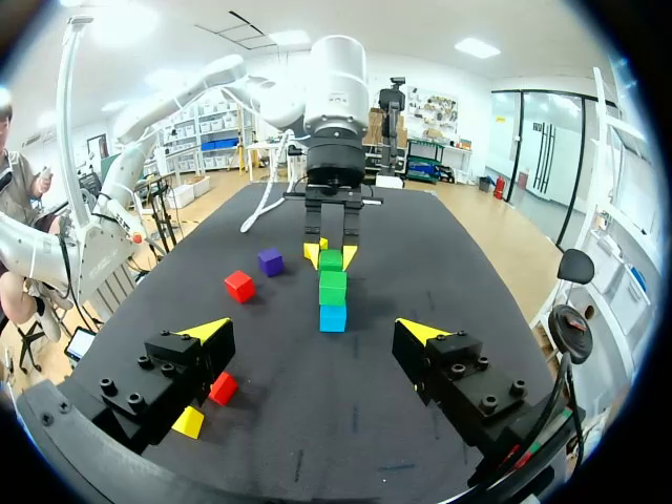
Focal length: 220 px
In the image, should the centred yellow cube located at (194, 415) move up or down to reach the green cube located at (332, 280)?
Up
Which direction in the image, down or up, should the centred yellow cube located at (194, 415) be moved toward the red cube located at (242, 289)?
Up
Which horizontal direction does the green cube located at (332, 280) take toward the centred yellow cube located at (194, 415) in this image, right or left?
Left
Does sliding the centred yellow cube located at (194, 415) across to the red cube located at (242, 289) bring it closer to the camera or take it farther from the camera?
Farther
